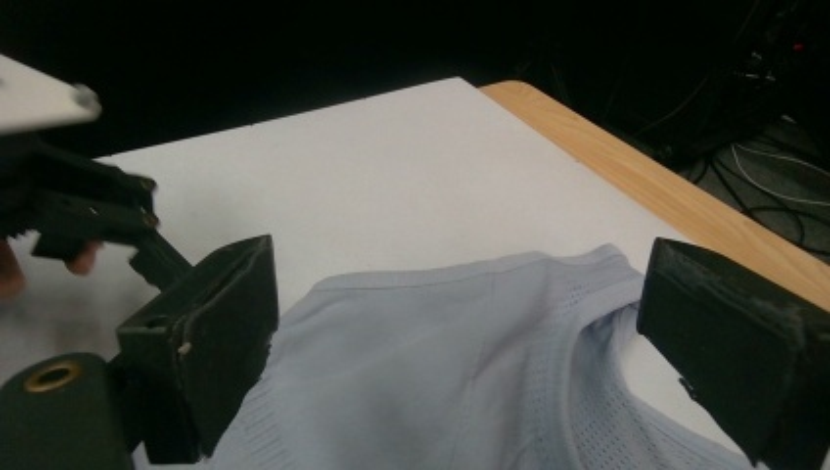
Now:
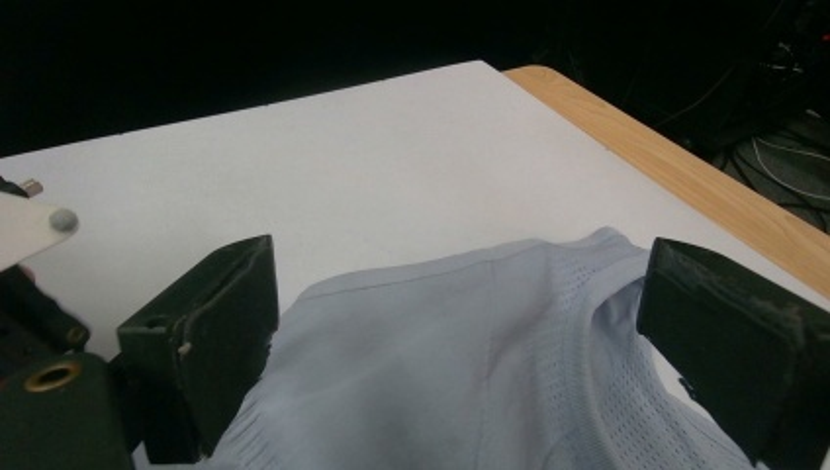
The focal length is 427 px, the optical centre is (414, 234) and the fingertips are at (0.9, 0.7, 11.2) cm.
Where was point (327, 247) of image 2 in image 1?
[319, 257]
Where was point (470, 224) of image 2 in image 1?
[449, 237]
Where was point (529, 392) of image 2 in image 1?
[512, 394]
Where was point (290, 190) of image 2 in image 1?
[282, 204]
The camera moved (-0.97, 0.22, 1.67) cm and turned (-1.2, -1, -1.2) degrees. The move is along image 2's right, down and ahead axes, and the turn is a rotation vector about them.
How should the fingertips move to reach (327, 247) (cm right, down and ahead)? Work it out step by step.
Same point in image 1: (319, 257)
Lens distortion: small
Without the rotation = (319, 257) rotated by (1.2, 1, 1.2) degrees = (327, 246)
Parallax in y = 246 − 247 = -1 px, too small to triangulate
Depth by eye ≈ 28.3 cm
Right of the camera = (x − centre x) × depth ÷ focal length = (327 − 414) × 28.3 ÷ 427 = -5.8 cm
Down from the camera = (y − centre y) × depth ÷ focal length = (247 − 234) × 28.3 ÷ 427 = 0.9 cm
From the fingertips = (right, down, depth) − fingertips = (-5.8, 0.9, 28.3) − (0.9, 0.7, 11.2) = (-6.7, 0.2, 17.1) cm
Between the fingers? no
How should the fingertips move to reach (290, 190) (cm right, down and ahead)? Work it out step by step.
Same point in image 1: (282, 204)
Lens distortion: small
Without the rotation = (282, 204) rotated by (1.2, 1, 1.2) degrees = (291, 193)
Parallax in y = 193 − 190 = 3 px, too small to triangulate
Depth by eye ≈ 32.3 cm
Right of the camera = (x − centre x) × depth ÷ focal length = (290 − 414) × 32.3 ÷ 427 = -9.4 cm
Down from the camera = (y − centre y) × depth ÷ focal length = (190 − 234) × 32.3 ÷ 427 = -3.3 cm
From the fingertips = (right, down, depth) − fingertips = (-9.4, -3.3, 32.3) − (0.9, 0.7, 11.2) = (-10.3, -4.0, 21.1) cm
Between the fingers? no
